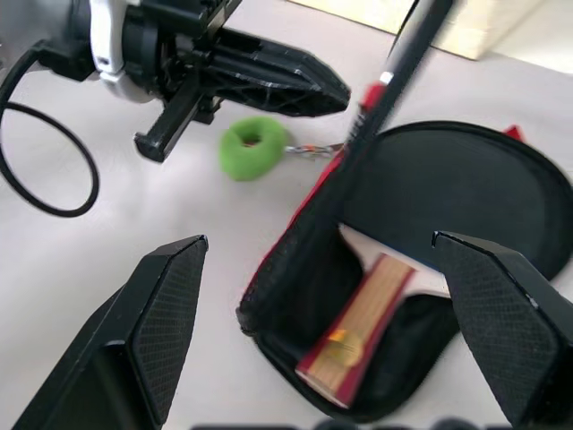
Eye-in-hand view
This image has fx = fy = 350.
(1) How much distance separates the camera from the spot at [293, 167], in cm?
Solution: 33.1 cm.
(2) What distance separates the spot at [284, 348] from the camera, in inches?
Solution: 8.7 in.
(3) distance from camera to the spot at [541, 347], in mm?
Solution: 63 mm.
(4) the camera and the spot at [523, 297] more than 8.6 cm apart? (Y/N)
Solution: N.
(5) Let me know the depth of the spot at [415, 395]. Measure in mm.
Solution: 210 mm.
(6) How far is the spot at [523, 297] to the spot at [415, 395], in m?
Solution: 0.174 m.
